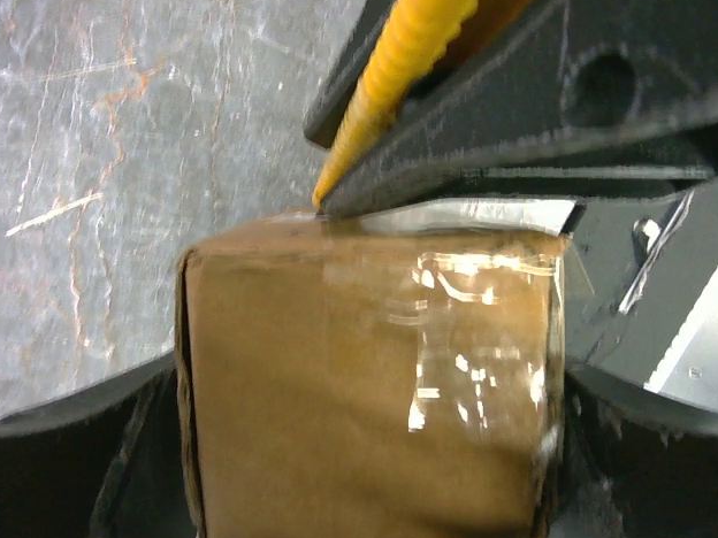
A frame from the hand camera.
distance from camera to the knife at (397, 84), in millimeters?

74

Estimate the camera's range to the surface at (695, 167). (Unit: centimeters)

7.3

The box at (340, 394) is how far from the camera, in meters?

0.080

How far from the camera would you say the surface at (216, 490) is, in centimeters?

8.2

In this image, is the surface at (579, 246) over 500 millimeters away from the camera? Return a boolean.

false

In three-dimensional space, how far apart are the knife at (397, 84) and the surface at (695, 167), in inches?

2.0

